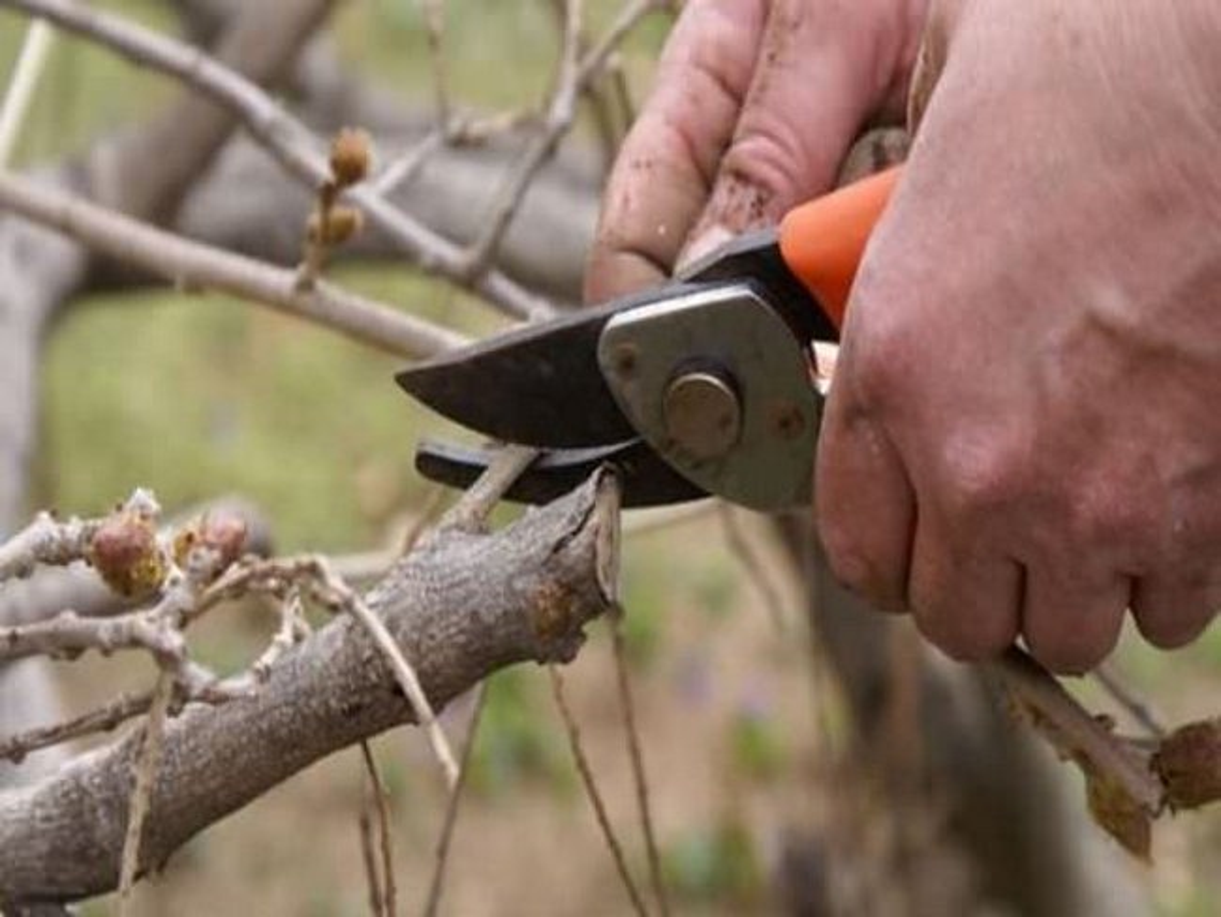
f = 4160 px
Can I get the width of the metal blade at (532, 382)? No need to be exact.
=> 1 inch
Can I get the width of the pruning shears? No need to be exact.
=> 2 inches
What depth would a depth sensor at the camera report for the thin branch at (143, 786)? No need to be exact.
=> 30 inches
